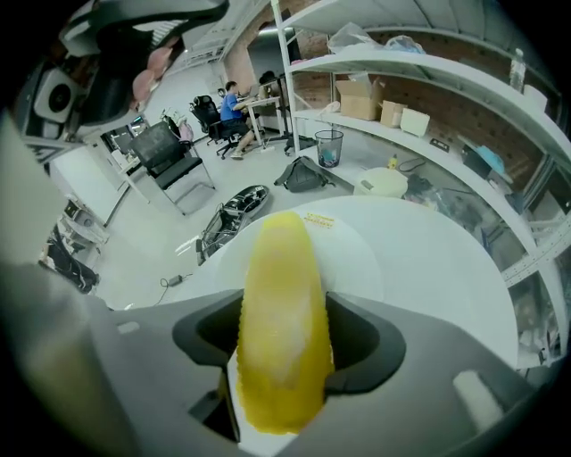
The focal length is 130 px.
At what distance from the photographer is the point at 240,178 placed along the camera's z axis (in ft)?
4.902

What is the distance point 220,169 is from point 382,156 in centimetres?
204.3

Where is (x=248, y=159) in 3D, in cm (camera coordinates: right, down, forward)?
(-57.4, -98.5, 181.4)

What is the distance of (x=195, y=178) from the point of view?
1768 mm

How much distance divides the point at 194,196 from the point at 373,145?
208.1 cm

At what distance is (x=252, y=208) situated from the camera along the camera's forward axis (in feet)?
3.130

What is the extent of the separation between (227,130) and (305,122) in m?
1.213

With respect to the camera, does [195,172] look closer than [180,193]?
No

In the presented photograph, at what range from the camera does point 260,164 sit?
164.0 cm

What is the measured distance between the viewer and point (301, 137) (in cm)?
178.9

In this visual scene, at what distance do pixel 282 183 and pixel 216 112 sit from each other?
202.0cm

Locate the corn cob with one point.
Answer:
(281, 312)

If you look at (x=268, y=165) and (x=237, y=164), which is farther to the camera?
(x=237, y=164)

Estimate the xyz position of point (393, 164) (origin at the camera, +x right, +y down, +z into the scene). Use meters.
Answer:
(0.705, -0.413, 0.717)

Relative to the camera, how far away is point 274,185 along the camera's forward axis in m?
1.291

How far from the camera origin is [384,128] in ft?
1.774

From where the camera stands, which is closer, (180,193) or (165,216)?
(165,216)

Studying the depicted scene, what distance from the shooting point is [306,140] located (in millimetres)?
1670
